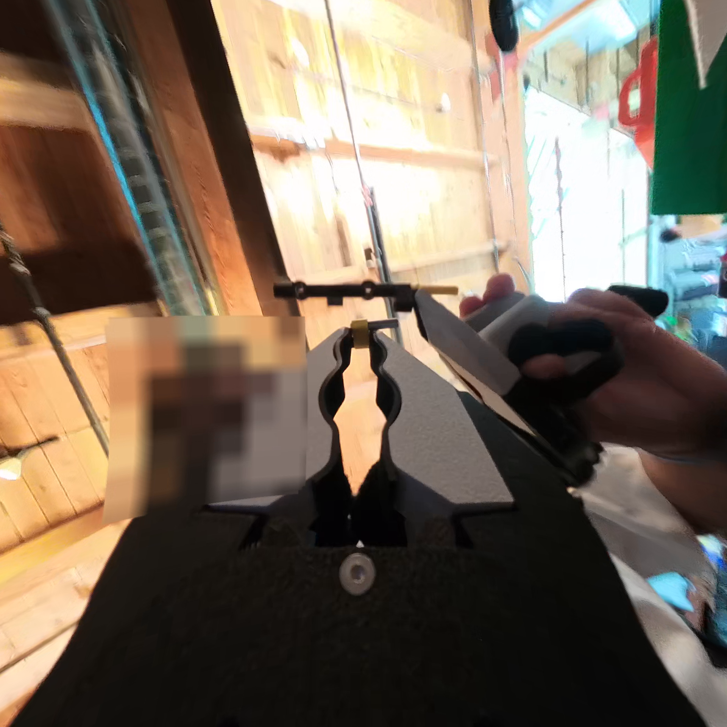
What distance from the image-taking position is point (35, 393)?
6.206 ft

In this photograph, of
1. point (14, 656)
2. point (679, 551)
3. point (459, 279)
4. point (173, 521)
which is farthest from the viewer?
point (459, 279)

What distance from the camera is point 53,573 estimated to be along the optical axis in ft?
6.177

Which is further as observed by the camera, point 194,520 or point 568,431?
point 568,431

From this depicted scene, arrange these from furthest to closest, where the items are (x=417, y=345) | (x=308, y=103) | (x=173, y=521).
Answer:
(x=417, y=345), (x=308, y=103), (x=173, y=521)

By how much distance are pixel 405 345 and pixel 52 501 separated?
3.406 meters

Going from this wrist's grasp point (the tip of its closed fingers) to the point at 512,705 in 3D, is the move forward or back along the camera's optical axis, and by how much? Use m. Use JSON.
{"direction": "back", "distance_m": 0.115}

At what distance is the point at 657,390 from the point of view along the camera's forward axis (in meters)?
0.176

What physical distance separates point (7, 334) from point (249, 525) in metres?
2.345

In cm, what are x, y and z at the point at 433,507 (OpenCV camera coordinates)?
(1.5, 3.1, 6.5)

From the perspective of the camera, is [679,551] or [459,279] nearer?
[679,551]

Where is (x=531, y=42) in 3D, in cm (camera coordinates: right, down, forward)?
(219.3, -420.4, 399.2)

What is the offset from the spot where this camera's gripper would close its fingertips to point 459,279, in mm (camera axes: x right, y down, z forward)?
(1459, -1260, 4465)

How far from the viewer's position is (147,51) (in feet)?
5.566

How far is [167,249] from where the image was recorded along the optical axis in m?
1.617

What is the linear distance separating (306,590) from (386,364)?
0.235 feet

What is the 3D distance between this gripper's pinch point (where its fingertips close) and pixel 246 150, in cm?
196.9

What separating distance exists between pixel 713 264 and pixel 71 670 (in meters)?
4.271

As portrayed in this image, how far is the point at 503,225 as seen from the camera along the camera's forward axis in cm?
493.0

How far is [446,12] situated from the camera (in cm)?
408.3

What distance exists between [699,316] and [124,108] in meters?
5.580

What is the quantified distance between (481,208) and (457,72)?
1805 millimetres

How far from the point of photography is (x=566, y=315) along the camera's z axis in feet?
0.562

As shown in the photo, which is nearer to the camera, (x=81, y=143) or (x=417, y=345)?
(x=81, y=143)

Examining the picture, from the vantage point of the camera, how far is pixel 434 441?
0.078 m

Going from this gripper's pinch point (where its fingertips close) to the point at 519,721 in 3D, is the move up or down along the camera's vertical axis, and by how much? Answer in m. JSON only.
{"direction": "down", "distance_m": 0.058}

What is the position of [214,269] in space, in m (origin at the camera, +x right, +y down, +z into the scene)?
(-0.982, -0.621, 2.004)
